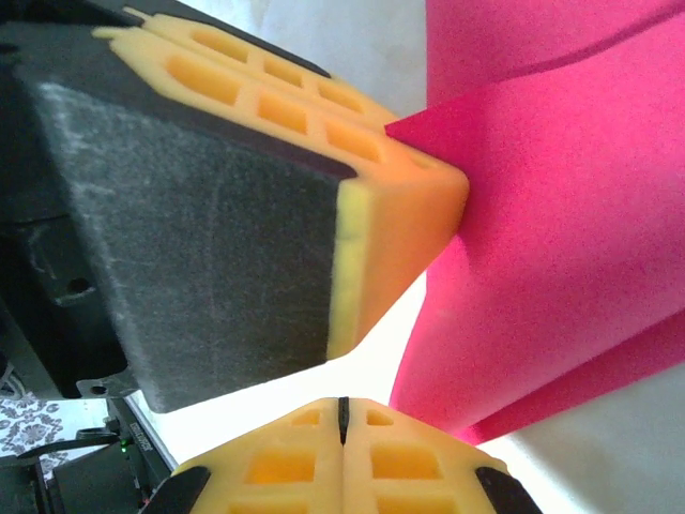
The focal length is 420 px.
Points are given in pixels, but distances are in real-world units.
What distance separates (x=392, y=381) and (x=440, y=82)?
79 millimetres

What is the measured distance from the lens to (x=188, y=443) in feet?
0.905

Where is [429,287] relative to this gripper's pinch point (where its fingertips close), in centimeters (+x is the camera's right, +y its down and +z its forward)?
(2.1, -2.9, 0.9)

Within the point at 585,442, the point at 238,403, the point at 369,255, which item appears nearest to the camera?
the point at 369,255

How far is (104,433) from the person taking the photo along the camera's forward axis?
0.373m

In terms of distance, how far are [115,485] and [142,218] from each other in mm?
372

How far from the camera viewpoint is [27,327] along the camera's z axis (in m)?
0.068

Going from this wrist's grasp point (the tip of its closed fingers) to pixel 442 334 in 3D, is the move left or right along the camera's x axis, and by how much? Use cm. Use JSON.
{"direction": "right", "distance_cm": 2.3}

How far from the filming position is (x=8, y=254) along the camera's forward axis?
0.060m

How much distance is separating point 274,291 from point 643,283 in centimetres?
6.0

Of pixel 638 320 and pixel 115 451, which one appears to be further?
pixel 115 451

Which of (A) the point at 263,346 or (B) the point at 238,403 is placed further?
(B) the point at 238,403

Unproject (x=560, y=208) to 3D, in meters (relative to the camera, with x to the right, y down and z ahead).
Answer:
(0.040, -0.010, 0.077)

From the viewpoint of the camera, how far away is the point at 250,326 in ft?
0.219

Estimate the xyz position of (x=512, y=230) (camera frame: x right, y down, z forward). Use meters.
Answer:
(0.033, -0.006, 0.083)

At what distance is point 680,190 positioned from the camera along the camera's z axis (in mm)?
63

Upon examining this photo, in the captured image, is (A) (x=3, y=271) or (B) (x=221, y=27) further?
(B) (x=221, y=27)

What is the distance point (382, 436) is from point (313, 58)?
102mm

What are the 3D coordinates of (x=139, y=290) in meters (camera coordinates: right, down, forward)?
(-0.028, 0.004, 0.058)

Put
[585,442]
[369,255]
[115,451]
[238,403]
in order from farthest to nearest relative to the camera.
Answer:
[115,451] > [238,403] > [585,442] > [369,255]

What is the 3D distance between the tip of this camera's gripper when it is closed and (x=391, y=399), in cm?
3.0

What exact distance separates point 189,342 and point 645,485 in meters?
0.083

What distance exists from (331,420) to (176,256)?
0.043 metres

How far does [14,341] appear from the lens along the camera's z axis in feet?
0.224

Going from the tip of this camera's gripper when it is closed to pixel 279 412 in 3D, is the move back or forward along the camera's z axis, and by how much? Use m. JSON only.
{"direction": "forward", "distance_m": 0.079}

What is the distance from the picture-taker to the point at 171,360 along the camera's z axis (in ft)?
0.224

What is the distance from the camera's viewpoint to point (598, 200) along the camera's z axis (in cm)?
7.2
